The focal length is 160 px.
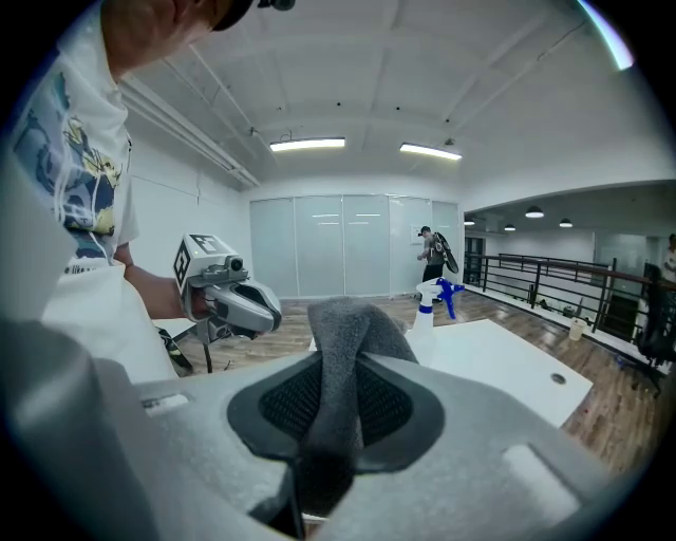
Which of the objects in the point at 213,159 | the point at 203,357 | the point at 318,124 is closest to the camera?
the point at 203,357

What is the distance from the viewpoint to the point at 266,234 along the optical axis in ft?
11.139

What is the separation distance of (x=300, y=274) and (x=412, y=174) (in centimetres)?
359.6

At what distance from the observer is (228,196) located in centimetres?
278.0

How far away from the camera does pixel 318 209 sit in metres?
3.376

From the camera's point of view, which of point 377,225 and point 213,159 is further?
point 377,225

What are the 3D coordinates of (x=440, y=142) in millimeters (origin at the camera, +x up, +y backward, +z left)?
(2912, -2637, -2259)

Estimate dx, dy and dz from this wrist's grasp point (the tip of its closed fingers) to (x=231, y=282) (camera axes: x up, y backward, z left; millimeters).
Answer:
(37, -104, 154)

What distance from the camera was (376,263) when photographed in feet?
11.763

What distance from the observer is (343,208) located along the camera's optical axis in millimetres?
3398

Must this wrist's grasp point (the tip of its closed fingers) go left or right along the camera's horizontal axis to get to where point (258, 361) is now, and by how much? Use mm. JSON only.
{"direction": "left", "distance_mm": 852}

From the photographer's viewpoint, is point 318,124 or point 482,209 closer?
point 318,124

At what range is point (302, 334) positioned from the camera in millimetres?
2049

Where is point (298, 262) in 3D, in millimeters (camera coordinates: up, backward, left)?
(205, -3498, 937)

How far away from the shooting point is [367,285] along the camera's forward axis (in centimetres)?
364.3

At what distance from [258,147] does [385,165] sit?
2877mm

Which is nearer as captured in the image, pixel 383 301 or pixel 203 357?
pixel 203 357

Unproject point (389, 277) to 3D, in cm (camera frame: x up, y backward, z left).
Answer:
(-13.3, -364.5, -114.7)

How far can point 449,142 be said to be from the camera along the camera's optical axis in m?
1.799

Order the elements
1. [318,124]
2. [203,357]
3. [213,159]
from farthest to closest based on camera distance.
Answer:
[318,124] > [213,159] > [203,357]

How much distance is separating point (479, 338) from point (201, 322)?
876 mm

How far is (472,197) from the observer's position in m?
3.156

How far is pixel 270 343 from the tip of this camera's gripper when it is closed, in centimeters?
206.4

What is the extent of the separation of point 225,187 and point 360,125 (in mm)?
3008

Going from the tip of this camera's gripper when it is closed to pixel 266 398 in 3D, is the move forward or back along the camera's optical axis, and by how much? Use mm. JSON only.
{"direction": "back", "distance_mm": 49}

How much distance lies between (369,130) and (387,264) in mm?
2943

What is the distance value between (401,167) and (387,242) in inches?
75.16
